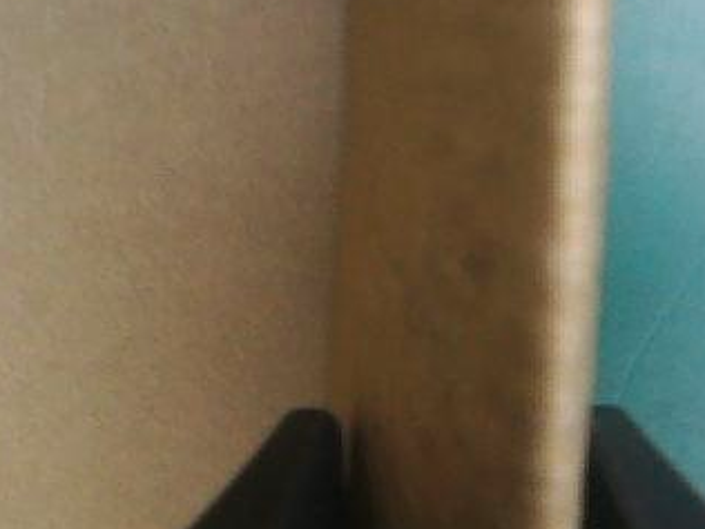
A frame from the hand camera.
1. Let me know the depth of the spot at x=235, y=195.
around 17.1 cm
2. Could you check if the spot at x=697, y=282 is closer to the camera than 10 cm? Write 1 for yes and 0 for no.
0
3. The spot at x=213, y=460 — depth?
around 18.3 cm
